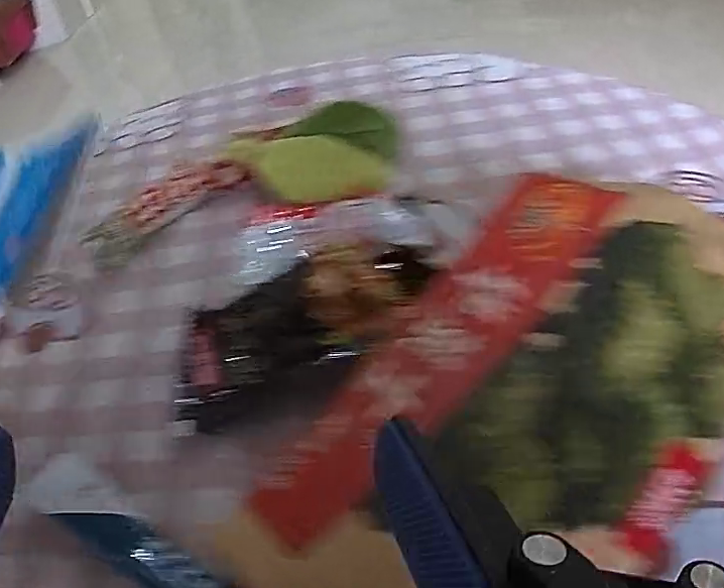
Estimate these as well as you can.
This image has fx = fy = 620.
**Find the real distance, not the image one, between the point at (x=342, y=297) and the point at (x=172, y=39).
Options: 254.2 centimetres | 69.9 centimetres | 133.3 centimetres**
254.2 centimetres

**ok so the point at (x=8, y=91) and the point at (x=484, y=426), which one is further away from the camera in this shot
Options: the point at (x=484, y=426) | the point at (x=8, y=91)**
the point at (x=8, y=91)

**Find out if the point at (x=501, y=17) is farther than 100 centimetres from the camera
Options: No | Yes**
Yes

